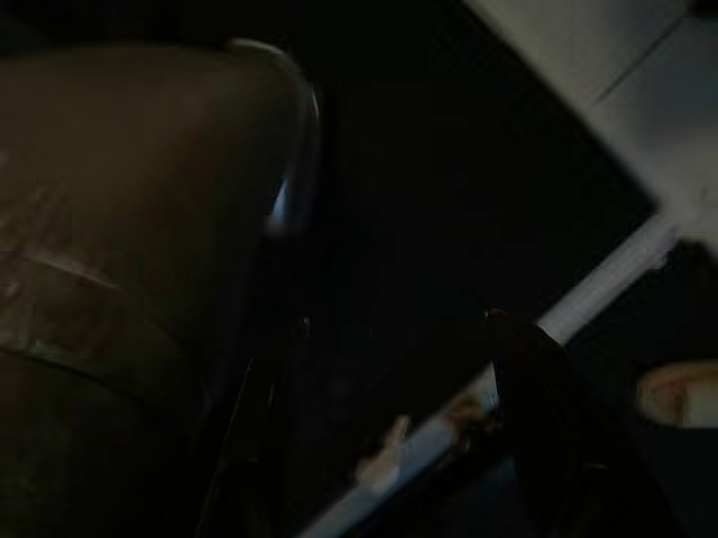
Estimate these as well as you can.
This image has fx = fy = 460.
Does the spot at pixel (496, 343) appear closer to the camera than the spot at pixel (240, 442) in this picture?
no

Depth to the spot at pixel (505, 356), please.
91 mm

is the camera less than 50 mm away from the spot at pixel (277, 355)
no

Please tell me the depth of the spot at pixel (533, 326) as seen from the camera.
97 mm

What is the distance between the spot at pixel (256, 359) and the spot at pixel (240, 442), measured point to point?
20 mm

